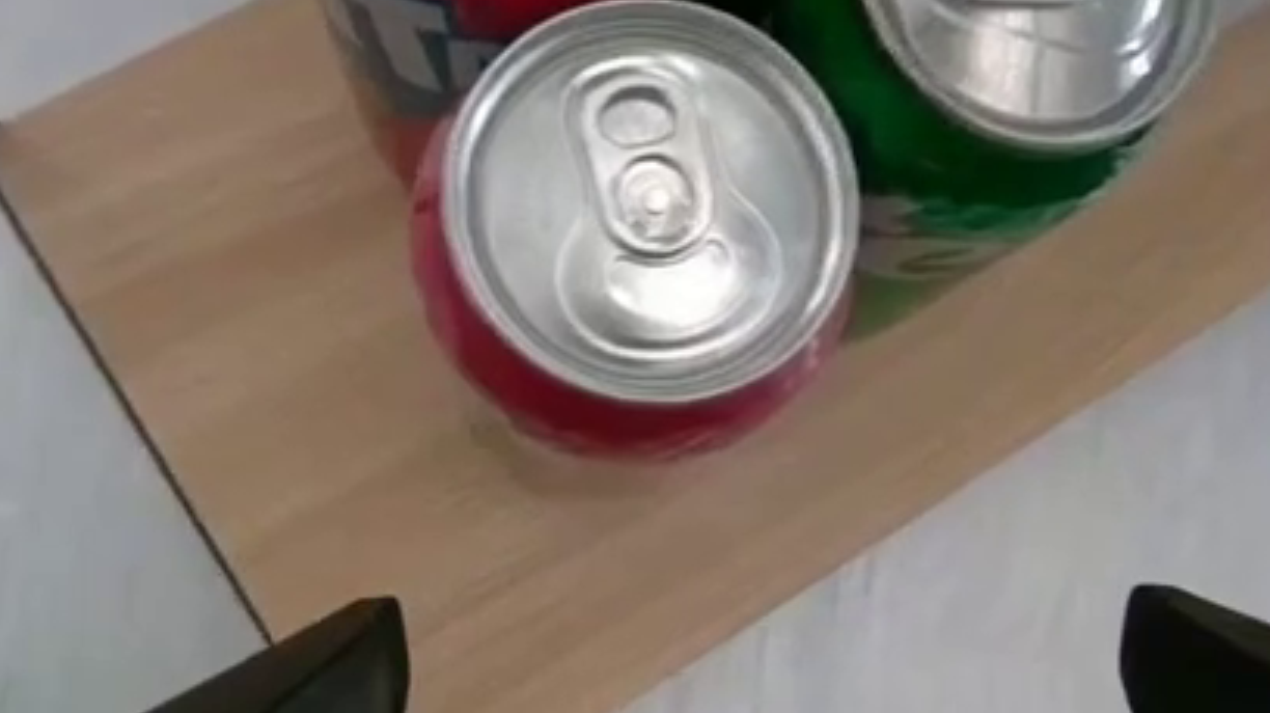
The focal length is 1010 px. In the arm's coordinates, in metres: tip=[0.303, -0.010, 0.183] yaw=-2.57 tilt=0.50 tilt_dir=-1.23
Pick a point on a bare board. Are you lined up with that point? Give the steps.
Bare board: pixel (701, 596)
Where the gripper would land: (640, 635)
Offset right in the picture ≈ 0.016 m
Offset up in the picture ≈ 0.010 m
Picture right, in the arm's axes = (cos(yaw), sin(yaw)) = (cos(-2.57), sin(-2.57)) = (-0.841, -0.541)
Picture up, in the arm's axes = (-sin(yaw), cos(yaw)) = (0.541, -0.841)
Move = offset right · picture right + offset up · picture up = 0.016 · (-0.841, -0.541) + 0.010 · (0.541, -0.841) = (-0.008, -0.017) m
Goal = tip + move = (0.303, -0.010) + (-0.008, -0.017) = (0.295, -0.027) m
Length of the move = √((-0.008)² + (-0.017)²) = 0.019 m
Lined up (within 0.02 m)? 0.019 < 0.02, so yes
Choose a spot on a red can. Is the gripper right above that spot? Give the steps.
Red can: pixel (645, 207)
Where the gripper would land: (640, 635)
Offset right in the picture ≈ -0.011 m
Offset up in the picture ≈ 0.058 m
Picture right, in the arm's axes = (cos(yaw), sin(yaw)) = (cos(-2.57), sin(-2.57)) = (-0.841, -0.541)
Picture up, in the arm's axes = (-sin(yaw), cos(yaw)) = (0.541, -0.841)
Move = offset right · picture right + offset up · picture up = -0.011 · (-0.841, -0.541) + 0.058 · (0.541, -0.841) = (0.041, -0.043) m
Goal = tip + move = (0.303, -0.010) + (0.041, -0.043) = (0.344, -0.053) m
Length of the move = √(0.041² + (-0.043)²) = 0.059 m
Lined up (within 0.02 m)? 0.059 ≥ 0.02, so no
